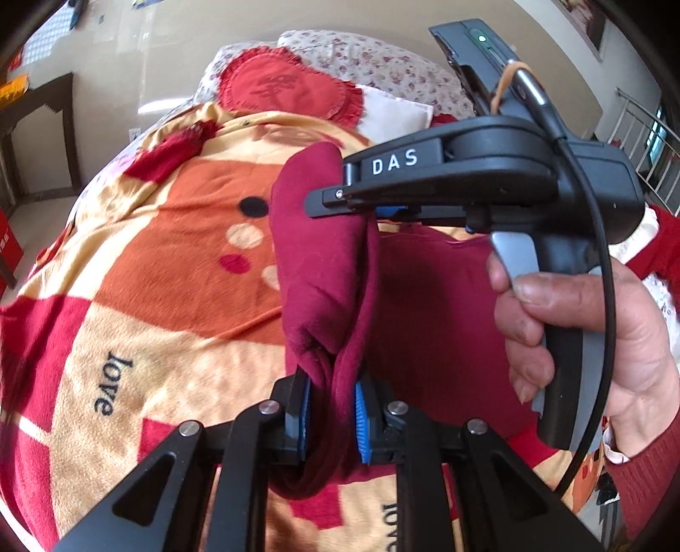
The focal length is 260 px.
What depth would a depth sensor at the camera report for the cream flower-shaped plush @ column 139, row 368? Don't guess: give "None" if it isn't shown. None
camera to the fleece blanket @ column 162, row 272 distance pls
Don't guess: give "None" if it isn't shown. Around 203 mm
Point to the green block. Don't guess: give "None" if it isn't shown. None
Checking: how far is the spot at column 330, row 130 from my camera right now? Around 441 mm
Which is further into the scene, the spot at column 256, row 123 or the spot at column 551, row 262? The spot at column 256, row 123
